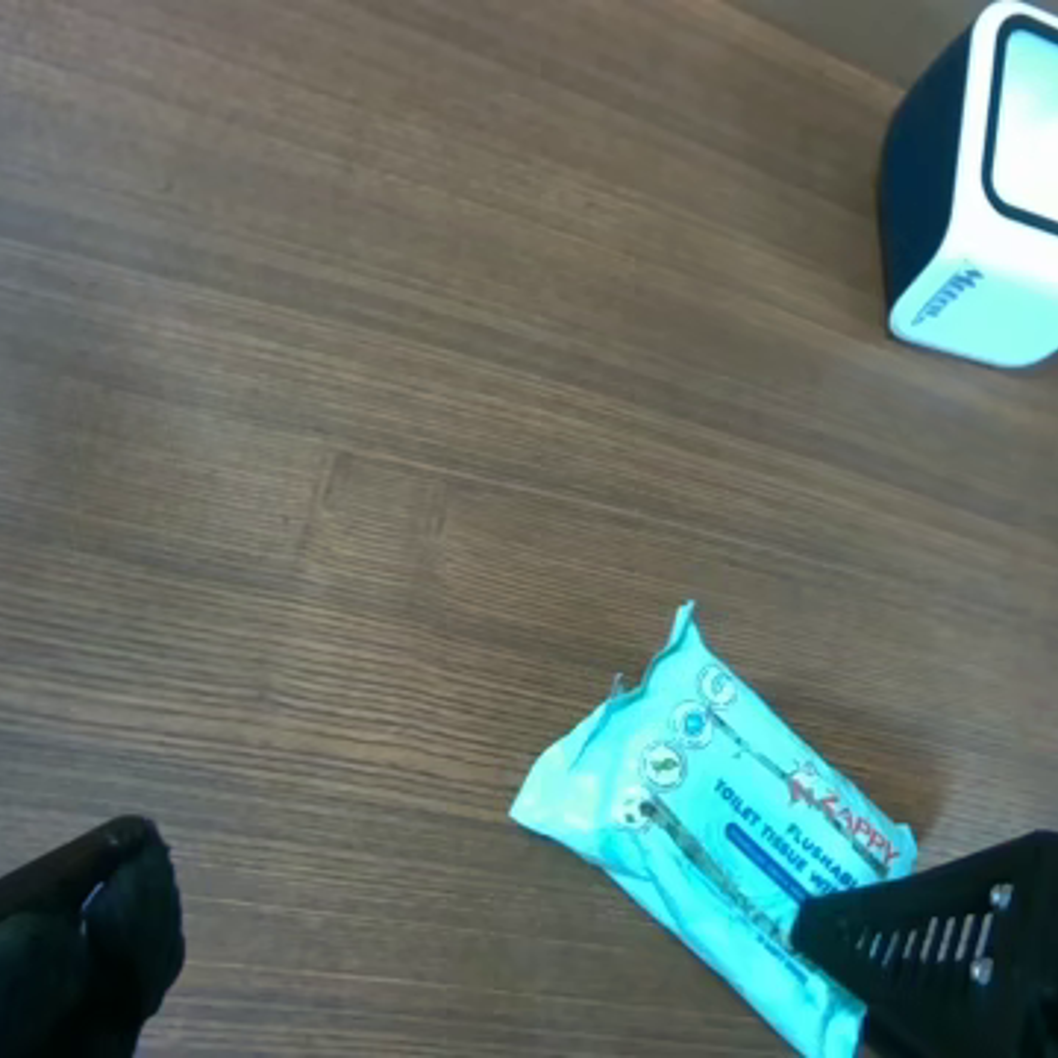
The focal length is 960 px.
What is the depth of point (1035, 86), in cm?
38.6
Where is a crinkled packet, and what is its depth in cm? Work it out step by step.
Position in the image: (683, 792)
Edge pixels: (672, 930), (827, 765)
Span in the image = √((827 - 672)² + (930 - 765)²) = 226 px
Physical span ≈ 6.9 cm
Distance from the camera = focal length · physical span / span in the image = 960 · 6.9 / 226 = 29.3 cm
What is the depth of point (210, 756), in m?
0.260
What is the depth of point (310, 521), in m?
0.293
